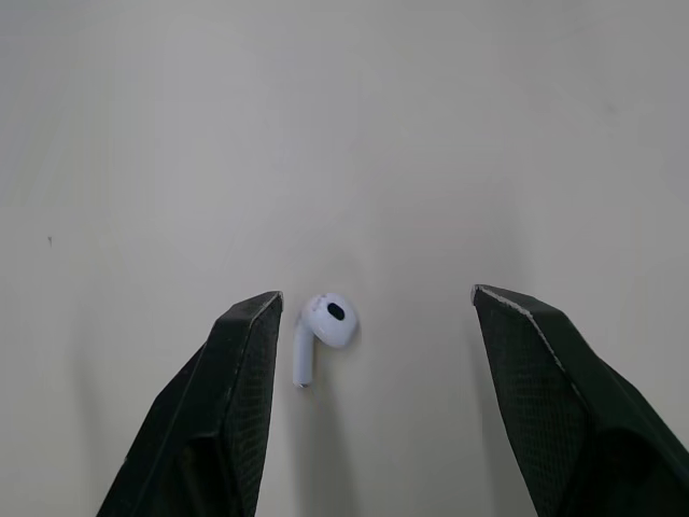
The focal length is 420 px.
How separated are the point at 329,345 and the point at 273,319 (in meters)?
0.032

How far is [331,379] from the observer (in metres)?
0.127

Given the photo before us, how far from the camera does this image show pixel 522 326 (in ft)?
0.253

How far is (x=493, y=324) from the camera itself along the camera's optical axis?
92 millimetres

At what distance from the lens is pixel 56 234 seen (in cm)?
13.7

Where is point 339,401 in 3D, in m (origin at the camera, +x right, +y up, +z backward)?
(-0.002, -0.042, -0.126)

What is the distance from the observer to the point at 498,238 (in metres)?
0.130

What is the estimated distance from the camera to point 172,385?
6.7 cm

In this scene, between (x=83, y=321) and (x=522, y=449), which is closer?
(x=522, y=449)

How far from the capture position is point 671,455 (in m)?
0.057

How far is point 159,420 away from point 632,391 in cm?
7.0

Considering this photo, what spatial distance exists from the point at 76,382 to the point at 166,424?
90mm

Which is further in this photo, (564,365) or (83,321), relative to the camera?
(83,321)

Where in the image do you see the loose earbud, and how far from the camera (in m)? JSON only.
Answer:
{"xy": [325, 324], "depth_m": 0.124}

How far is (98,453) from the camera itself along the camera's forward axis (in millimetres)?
127

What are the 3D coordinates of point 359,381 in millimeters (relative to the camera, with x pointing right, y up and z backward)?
(4, -36, -126)

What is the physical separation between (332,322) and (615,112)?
0.381ft
